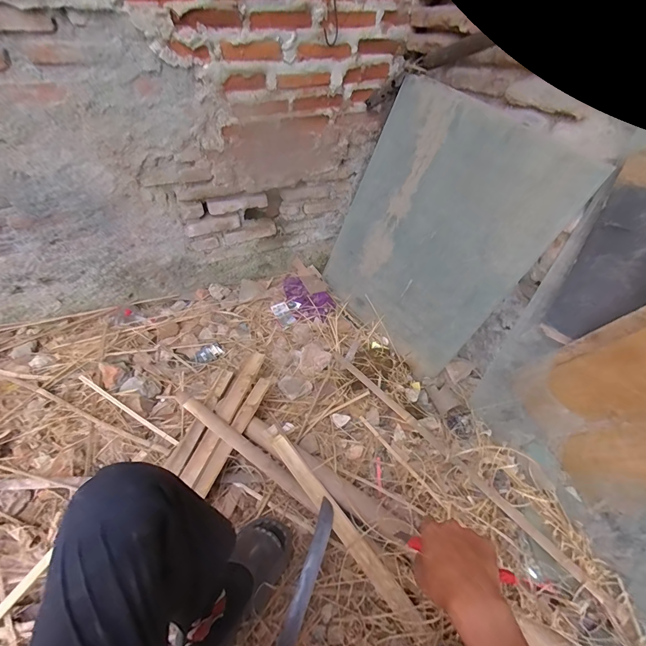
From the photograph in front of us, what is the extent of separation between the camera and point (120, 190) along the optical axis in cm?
105.8

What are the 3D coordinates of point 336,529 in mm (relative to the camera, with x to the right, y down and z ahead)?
(32, 478, 798)

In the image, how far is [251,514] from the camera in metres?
0.874

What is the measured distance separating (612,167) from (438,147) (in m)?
0.432

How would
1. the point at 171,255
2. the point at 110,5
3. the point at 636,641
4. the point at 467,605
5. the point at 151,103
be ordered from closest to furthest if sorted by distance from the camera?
the point at 467,605, the point at 636,641, the point at 110,5, the point at 151,103, the point at 171,255

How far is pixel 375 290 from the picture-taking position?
4.158ft

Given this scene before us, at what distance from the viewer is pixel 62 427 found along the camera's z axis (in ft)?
3.072

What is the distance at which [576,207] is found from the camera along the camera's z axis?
29.95 inches

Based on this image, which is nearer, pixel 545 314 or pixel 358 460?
pixel 545 314

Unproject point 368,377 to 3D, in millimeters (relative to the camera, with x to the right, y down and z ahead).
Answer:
(154, 184, 1163)

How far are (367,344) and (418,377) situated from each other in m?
0.217

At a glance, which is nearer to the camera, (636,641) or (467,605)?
(467,605)

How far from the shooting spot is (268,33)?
0.954 meters

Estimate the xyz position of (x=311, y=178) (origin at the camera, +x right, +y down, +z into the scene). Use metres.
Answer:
(-0.044, -0.545, 1.295)

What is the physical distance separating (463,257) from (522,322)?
23.9 cm

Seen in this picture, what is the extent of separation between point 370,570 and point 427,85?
4.126 ft

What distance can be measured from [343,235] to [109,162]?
31.53 inches

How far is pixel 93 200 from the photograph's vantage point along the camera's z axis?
1046mm

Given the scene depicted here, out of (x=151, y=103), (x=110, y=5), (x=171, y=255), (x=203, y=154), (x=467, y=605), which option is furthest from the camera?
(x=171, y=255)

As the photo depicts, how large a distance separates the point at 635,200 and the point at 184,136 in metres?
1.146

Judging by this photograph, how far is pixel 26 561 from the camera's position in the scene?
0.731m

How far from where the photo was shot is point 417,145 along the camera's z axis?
1040 mm

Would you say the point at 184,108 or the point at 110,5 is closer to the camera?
the point at 110,5
